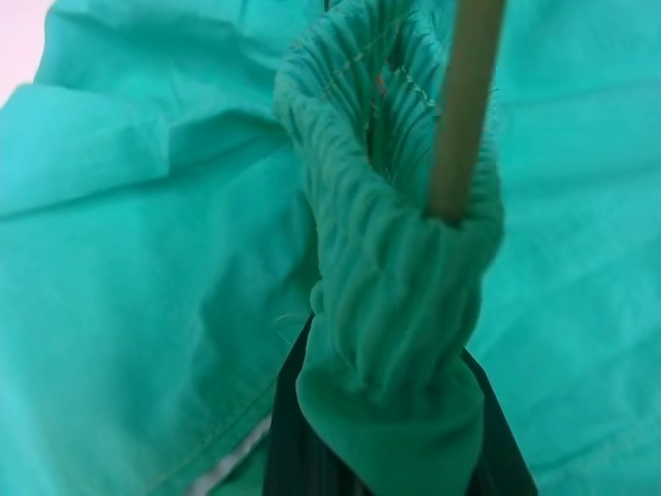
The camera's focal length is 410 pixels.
Estimate depth: the elastic waistband @ column 394, row 311. Tell me briefly.
The elastic waistband @ column 394, row 311 sits about 2.2 inches away.

Who is nearer to the camera, pixel column 605, row 467 or pixel column 336, row 224? Tell me briefly.
Pixel column 336, row 224 is closer.

Estimate how far from the lens pixel column 201, row 183 is. Tell me briefly.
It's 4.3 inches away.

Report the depth value at pixel column 106, row 312. Tell me briefly.
About 4.0 inches.

checking depth order, pixel column 559, row 257 or pixel column 319, row 140 nearer the camera? Tell me briefly.
It's pixel column 319, row 140.

Say the depth of pixel column 643, row 370. Tell me briefly.
Looks like 4.6 inches.

